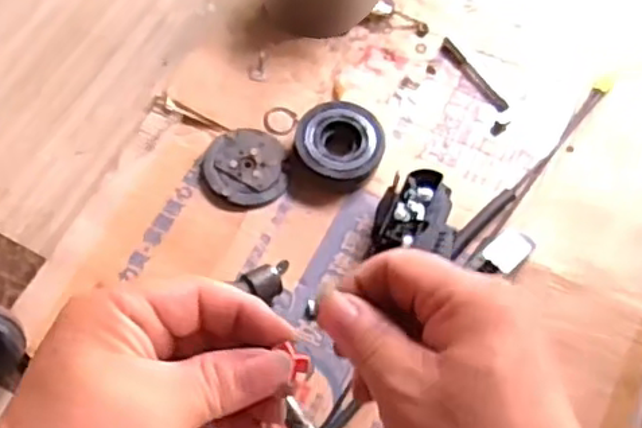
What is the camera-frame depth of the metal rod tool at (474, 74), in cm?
95.0
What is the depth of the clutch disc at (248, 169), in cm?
89.7
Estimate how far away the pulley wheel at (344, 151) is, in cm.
89.2
